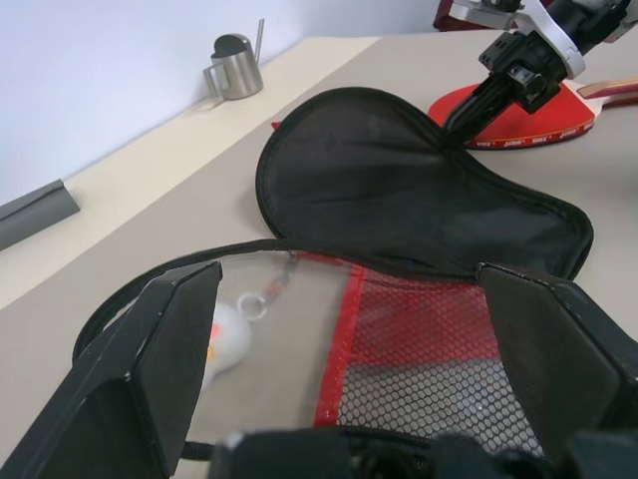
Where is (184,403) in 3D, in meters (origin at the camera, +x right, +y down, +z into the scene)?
(-0.026, 0.032, 0.077)

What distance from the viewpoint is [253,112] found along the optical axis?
0.63 m

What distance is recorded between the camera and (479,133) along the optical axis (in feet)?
1.31

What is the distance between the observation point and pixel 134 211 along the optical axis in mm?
467

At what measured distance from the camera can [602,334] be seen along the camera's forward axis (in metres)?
0.06

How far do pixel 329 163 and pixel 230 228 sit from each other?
0.11 meters

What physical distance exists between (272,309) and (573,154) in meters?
0.30

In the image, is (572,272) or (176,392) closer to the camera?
(176,392)

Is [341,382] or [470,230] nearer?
[341,382]

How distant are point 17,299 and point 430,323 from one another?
1.257ft

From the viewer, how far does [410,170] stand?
36.9 centimetres

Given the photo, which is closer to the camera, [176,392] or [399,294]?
[176,392]

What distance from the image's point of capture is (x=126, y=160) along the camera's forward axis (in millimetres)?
600

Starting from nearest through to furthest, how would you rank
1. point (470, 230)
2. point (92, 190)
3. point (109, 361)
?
point (109, 361) → point (470, 230) → point (92, 190)

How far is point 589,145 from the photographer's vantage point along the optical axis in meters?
0.36

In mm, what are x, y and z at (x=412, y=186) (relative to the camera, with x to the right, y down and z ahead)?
(84, -49, 355)

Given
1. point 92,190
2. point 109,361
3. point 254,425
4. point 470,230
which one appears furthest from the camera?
point 92,190

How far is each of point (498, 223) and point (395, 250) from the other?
8.0cm

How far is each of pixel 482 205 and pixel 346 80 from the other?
41.3cm

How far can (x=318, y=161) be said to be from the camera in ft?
1.25

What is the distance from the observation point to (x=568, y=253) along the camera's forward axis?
0.856ft

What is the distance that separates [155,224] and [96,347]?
1.290ft

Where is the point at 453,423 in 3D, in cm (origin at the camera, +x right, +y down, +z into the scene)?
(6.3, 8.6, 18.6)
